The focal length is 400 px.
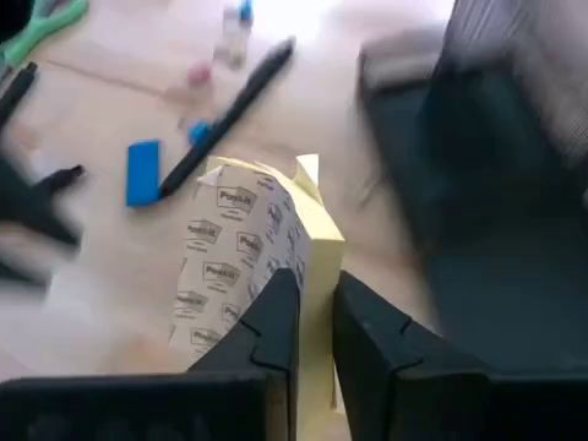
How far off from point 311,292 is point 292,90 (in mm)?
214

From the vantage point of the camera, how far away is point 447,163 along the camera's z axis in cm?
23.9

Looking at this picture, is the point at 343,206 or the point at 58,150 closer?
the point at 343,206

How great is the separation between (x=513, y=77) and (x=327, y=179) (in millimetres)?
141

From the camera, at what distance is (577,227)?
0.713 feet

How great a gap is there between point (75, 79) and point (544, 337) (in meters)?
0.349

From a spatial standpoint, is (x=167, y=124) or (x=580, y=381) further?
(x=167, y=124)

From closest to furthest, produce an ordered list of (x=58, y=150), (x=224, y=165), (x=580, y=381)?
(x=580, y=381) < (x=224, y=165) < (x=58, y=150)

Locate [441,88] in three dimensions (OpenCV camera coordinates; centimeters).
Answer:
(9.6, -8.6, 26.2)

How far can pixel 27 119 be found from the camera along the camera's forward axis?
0.288m

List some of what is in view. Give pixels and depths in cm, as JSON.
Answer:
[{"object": "dark pen", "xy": [230, 110], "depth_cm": 26.2}]

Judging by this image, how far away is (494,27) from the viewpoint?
0.283m

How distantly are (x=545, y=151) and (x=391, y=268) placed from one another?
0.386 ft

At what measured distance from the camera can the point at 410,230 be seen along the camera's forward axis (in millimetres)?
227

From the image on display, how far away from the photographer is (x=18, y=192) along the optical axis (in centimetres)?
10.5

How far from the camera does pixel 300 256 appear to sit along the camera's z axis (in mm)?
93

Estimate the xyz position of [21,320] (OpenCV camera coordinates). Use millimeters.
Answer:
(-158, 58, 226)

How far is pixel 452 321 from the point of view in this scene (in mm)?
204
